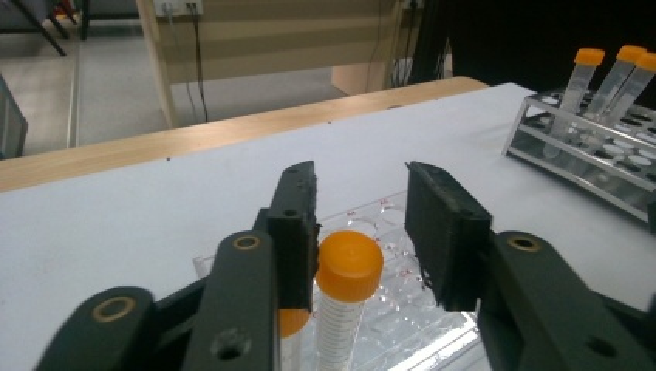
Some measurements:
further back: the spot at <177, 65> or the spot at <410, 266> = spot at <177, 65>
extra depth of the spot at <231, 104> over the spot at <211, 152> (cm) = 167.8
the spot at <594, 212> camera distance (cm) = 32.2
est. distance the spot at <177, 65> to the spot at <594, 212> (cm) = 145.8
